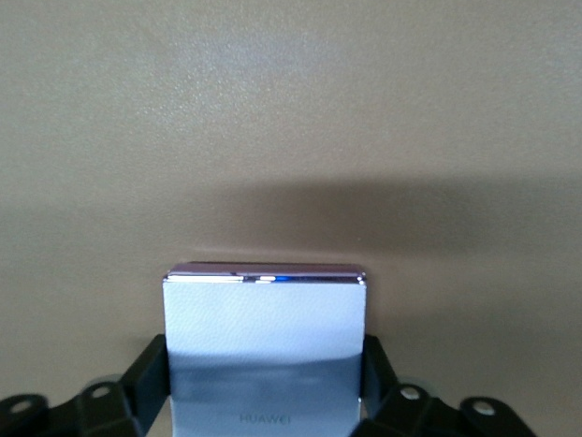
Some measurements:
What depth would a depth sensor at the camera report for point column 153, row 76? ~13.5 centimetres.
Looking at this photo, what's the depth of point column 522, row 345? ~14.4 centimetres.
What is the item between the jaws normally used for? It looks like a phone, normally used for calls, messages and apps.
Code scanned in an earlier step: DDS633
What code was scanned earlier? DDS633
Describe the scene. A pale blue Huawei device, which looks like a folded flip phone, sits between two black gripper jaws at the bottom of the view. Behind it is a plain beige-grey surface with a soft, dark shadow across it. Nothing else is in view.
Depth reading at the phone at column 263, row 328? ~13.1 centimetres.
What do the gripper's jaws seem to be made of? Black plastic, with metal screws
